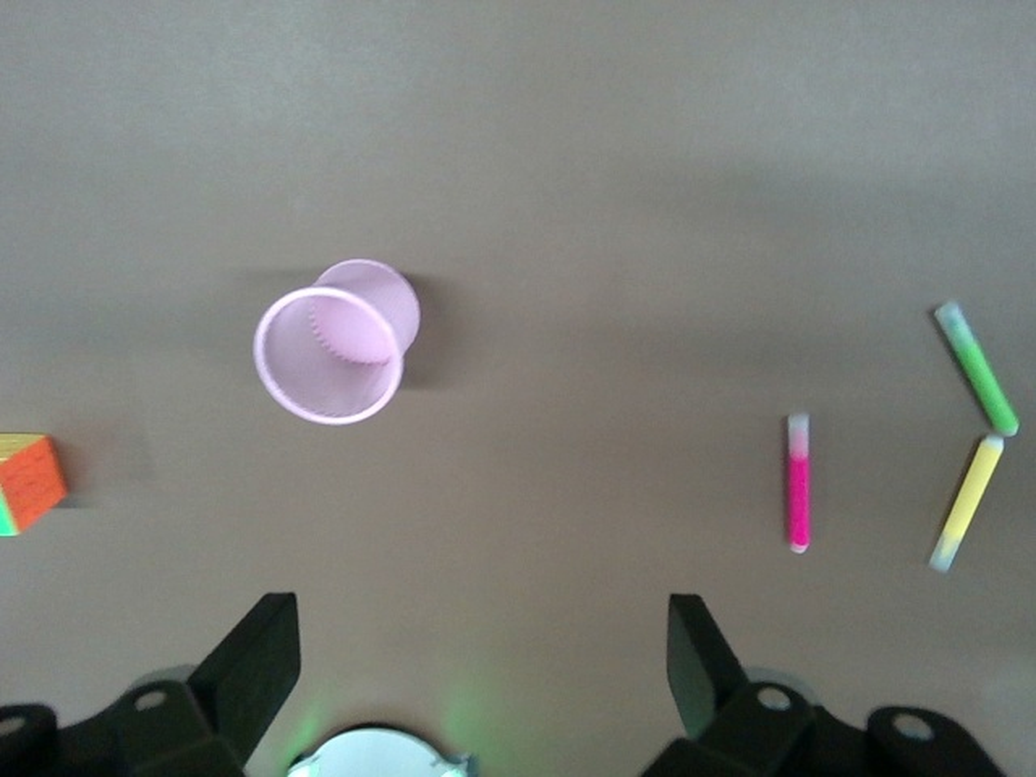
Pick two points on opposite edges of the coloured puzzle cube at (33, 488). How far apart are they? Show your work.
Actual size ~ 7.2 cm
Edge pixels: (33, 434), (33, 523)
Size in pixels = 523 - 434 = 89 px
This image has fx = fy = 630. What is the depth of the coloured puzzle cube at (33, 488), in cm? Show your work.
Distance from the camera = focal length * actual size / size in pixels = 630 * 7.2 / 89 = 51.0 cm
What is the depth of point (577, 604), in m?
0.589
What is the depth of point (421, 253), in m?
0.456
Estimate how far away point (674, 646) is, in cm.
14.3
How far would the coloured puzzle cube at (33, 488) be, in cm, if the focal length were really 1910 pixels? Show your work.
Distance from the camera = focal length * actual size / size in pixels = 1910 * 7.2 / 89 = 154.5 cm
